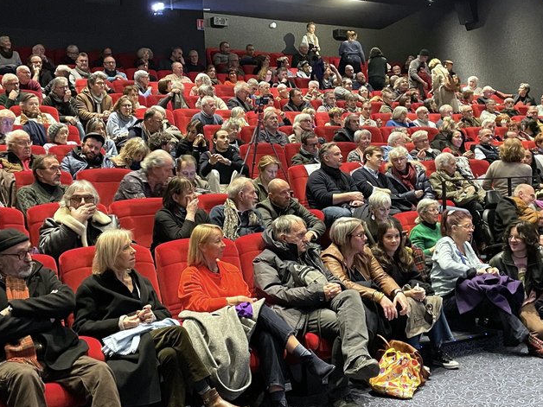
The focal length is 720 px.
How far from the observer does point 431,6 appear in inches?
499

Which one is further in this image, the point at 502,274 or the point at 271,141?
the point at 271,141

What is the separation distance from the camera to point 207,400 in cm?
258

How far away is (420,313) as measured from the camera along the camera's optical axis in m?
3.29

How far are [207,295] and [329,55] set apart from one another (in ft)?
34.9

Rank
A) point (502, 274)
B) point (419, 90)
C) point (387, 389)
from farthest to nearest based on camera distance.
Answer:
1. point (419, 90)
2. point (502, 274)
3. point (387, 389)

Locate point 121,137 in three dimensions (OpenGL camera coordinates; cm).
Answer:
(-109, 48, -528)

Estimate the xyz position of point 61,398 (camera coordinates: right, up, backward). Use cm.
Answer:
(-66, -61, -231)

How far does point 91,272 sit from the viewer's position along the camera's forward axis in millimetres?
2838

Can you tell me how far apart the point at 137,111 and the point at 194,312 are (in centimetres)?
356

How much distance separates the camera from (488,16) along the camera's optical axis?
1156 cm

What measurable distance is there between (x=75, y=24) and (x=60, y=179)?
21.5ft

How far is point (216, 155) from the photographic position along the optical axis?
193 inches

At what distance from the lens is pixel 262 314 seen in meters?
2.84

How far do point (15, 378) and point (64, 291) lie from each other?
360 millimetres

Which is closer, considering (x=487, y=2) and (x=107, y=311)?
(x=107, y=311)

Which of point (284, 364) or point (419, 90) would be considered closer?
point (284, 364)

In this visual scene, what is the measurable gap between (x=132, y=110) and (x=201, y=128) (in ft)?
2.37

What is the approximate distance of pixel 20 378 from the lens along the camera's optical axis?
2215 mm

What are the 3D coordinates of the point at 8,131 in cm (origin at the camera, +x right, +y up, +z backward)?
(-172, 47, -476)

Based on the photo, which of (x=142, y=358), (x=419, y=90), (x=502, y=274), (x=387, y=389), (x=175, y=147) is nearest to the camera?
(x=142, y=358)

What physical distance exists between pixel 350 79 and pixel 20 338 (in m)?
8.18

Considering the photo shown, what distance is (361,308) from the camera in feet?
9.85
